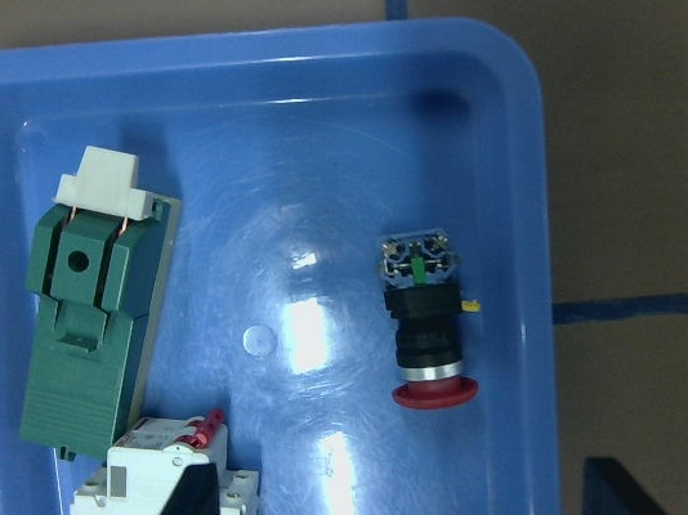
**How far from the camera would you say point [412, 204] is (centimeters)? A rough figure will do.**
28 centimeters

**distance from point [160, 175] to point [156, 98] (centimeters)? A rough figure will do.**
4 centimeters

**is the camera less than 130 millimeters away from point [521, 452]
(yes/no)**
No

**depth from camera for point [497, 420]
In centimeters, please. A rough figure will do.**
28 centimeters

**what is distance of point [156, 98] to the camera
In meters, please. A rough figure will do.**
0.27 meters

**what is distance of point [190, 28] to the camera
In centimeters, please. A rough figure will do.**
28 centimeters

